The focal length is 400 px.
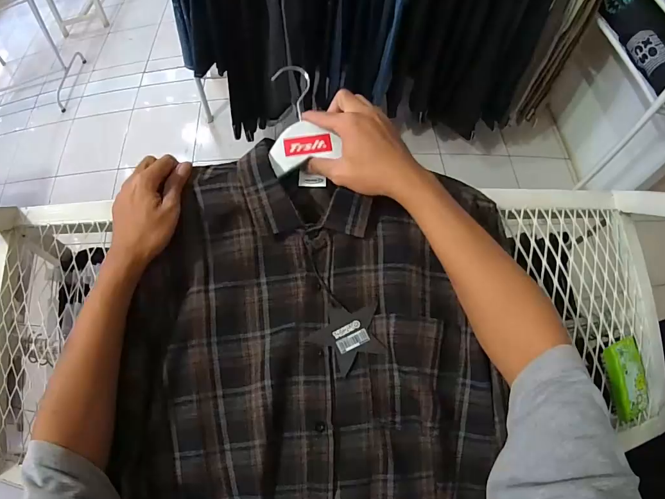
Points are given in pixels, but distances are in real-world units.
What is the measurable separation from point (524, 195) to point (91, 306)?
1.817 feet

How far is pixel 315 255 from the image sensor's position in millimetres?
447

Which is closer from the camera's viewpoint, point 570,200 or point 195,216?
point 195,216

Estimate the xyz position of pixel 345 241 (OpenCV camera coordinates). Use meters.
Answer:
(0.015, -0.009, 0.458)

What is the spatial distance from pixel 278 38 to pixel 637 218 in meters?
1.158

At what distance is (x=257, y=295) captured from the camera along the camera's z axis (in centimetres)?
43.0

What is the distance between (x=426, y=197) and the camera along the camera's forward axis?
1.225 feet

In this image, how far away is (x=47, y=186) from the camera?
1607 millimetres

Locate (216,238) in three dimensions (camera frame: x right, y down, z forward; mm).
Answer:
(-129, -12, 428)

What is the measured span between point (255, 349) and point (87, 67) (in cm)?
233.8

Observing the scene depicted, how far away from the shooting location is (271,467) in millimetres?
357

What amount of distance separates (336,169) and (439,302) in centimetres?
18.7

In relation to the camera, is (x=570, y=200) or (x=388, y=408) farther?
(x=570, y=200)

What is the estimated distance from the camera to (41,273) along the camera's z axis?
16.49 inches

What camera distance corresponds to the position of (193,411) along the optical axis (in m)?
0.368

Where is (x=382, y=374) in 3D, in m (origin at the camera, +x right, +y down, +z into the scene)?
(0.055, 0.134, 0.410)

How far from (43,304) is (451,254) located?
48.9 cm

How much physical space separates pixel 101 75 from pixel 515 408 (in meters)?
2.461

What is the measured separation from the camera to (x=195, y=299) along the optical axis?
40.0cm

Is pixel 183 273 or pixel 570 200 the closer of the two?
pixel 183 273

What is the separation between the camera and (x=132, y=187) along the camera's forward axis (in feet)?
1.229
